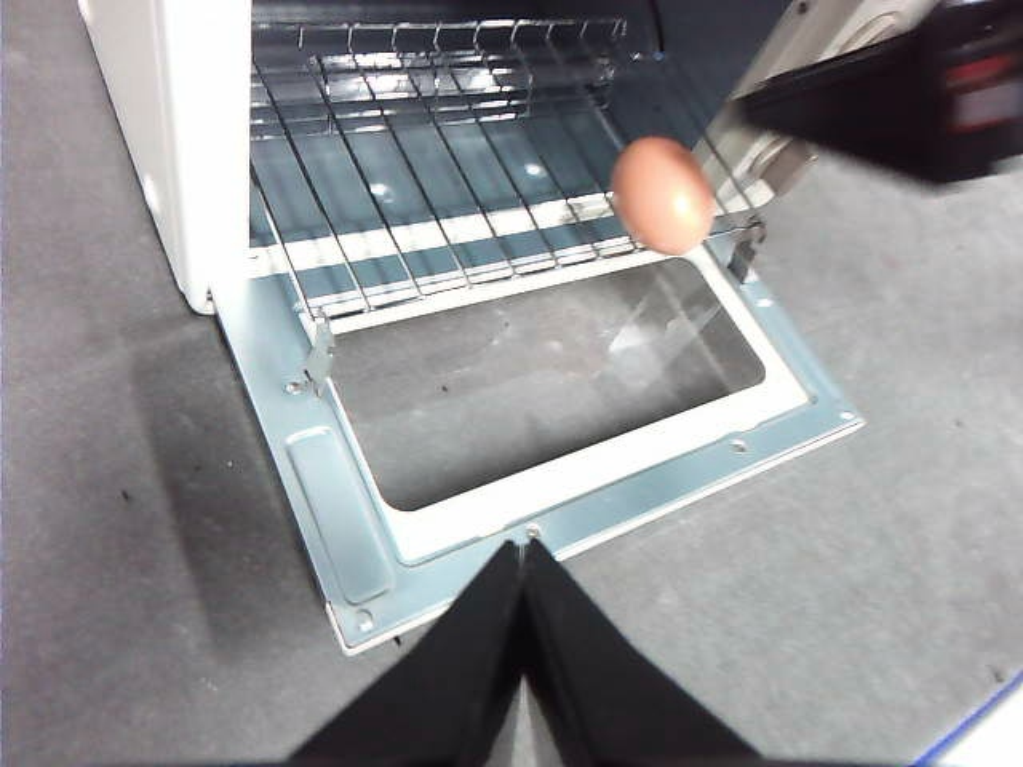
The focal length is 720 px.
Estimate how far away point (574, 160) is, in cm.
46.5
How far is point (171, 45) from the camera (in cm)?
20.6
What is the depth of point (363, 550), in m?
0.28
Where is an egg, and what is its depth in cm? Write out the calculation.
Location: (660, 195)
Edge pixels: (628, 146), (696, 247)
Apparent size = sqrt((696 - 628)^2 + (247 - 146)^2) = 122 px
Real size: about 5.4 cm
Depth = focal length * real size / apparent size = 720 * 5.4 / 122 = 31.9 cm
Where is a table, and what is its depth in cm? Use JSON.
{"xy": [114, 480], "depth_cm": 29.8}
